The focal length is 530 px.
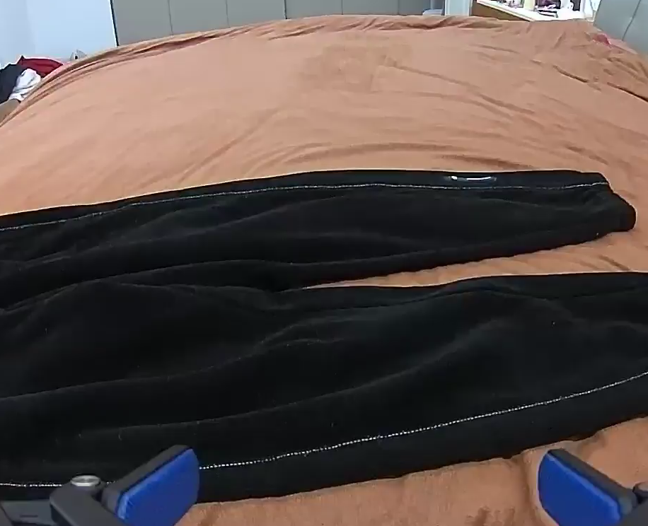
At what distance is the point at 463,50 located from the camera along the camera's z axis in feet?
4.021

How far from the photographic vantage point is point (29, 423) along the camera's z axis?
331 millimetres

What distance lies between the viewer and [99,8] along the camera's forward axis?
3.203m

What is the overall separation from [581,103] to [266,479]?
36.90 inches

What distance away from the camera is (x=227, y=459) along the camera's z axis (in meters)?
0.314

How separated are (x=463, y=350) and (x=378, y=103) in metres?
0.618

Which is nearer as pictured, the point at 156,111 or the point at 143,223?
the point at 143,223

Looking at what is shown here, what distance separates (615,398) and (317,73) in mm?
914

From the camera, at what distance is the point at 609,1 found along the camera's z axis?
1.548 metres

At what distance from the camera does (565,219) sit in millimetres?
547

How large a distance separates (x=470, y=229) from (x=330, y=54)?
0.821 metres

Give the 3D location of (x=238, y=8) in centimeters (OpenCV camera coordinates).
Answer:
(-61.4, -176.5, 336.2)

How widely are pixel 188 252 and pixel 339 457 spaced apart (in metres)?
0.276

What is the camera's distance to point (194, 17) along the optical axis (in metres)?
3.355

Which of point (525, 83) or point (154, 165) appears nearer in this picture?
point (154, 165)

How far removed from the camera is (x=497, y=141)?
0.752 m

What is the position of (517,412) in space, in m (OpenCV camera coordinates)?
(0.130, 0.099, 0.331)

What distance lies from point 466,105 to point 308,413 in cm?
71.7

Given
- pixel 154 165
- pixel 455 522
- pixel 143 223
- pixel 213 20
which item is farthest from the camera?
pixel 213 20

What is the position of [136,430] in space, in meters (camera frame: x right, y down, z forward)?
(-0.129, 0.109, 0.331)

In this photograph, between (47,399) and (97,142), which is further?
(97,142)

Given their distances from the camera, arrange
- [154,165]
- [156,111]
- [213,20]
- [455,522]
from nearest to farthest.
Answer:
1. [455,522]
2. [154,165]
3. [156,111]
4. [213,20]

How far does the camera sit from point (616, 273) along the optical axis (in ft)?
1.525
